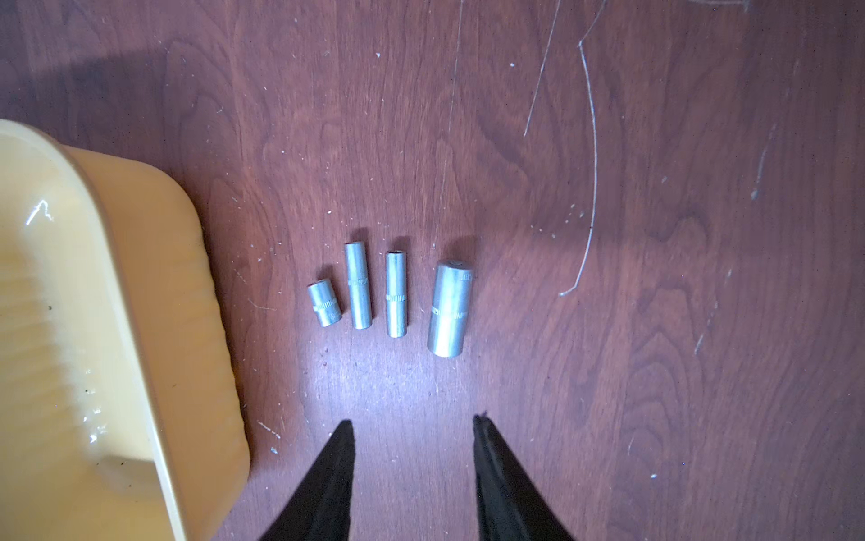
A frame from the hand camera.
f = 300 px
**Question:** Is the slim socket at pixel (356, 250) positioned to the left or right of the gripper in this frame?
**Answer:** left

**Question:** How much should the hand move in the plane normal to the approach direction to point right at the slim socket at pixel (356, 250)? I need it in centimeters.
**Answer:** left: 3.6 cm and up: 2.1 cm

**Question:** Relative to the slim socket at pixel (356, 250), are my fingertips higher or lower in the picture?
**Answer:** lower

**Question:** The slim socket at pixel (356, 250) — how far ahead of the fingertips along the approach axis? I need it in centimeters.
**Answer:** about 8.9 cm

